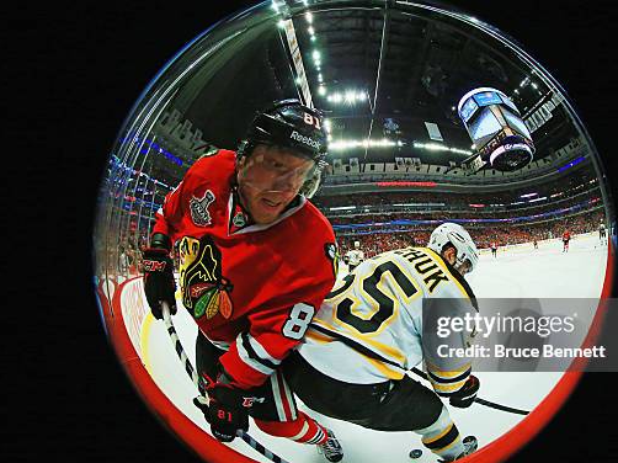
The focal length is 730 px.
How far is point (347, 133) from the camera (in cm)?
294.8
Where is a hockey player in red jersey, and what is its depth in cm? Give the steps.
Location: (251, 270)
Endpoints: (244, 430), (259, 112)
Size in the image = sqrt((259 - 244)^2 + (430 - 112)^2) = 318 px
Actual size ≈ 133.3 cm
Distance from the camera = focal length * actual size / size in the image = 730 * 133.3 / 318 = 306.0 cm
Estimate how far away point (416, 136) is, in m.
2.994
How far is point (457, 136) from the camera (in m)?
3.031
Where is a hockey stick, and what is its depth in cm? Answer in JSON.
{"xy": [203, 399], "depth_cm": 326.3}
